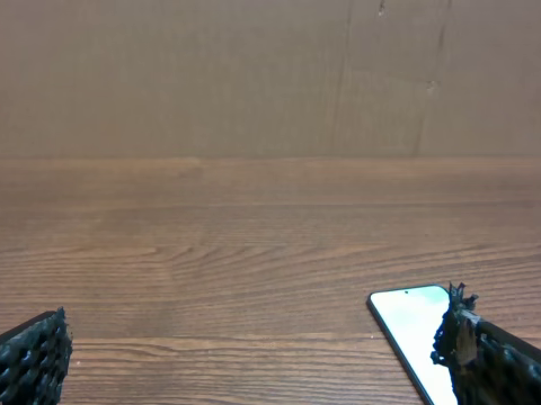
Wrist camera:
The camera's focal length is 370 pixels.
- what sideways move puts the gripper in line with the phone? [cm]
- 14 centimetres right
- How much further along its pointing direction must the tool tip go to reach the level of the phone? [cm]
- 17 centimetres
